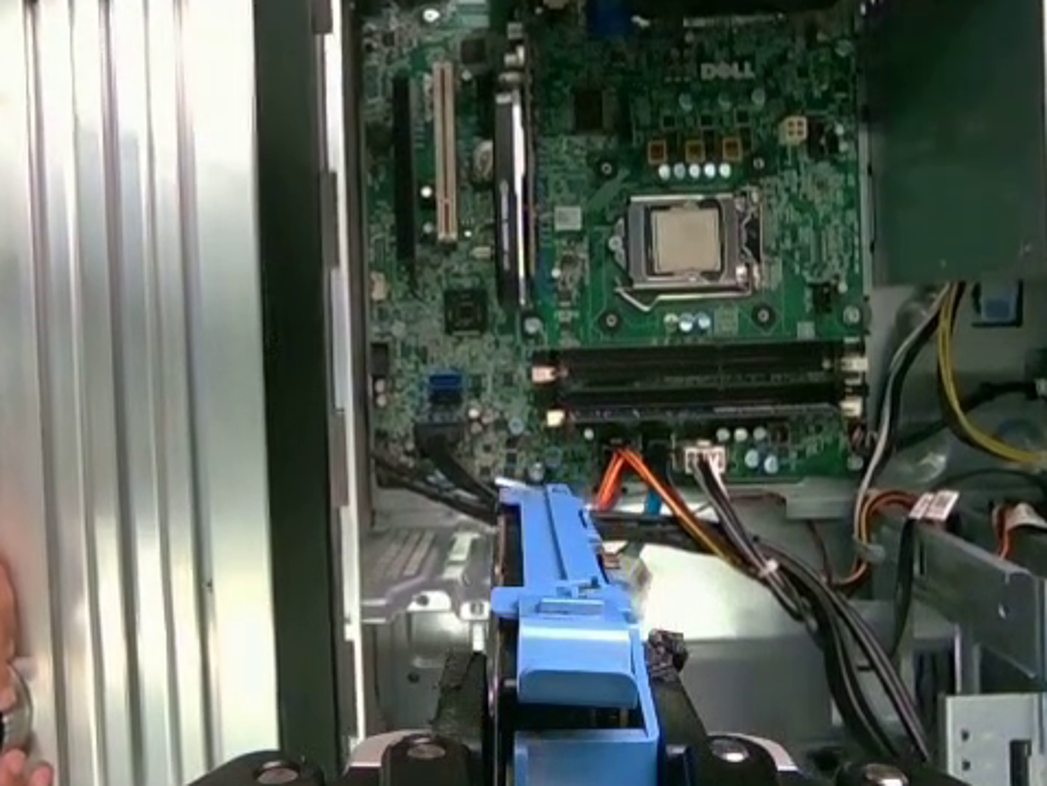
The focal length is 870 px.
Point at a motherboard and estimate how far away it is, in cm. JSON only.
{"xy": [618, 233], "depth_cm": 42.5}
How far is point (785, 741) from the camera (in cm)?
44.4
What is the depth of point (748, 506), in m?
0.43
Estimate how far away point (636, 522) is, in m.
0.38
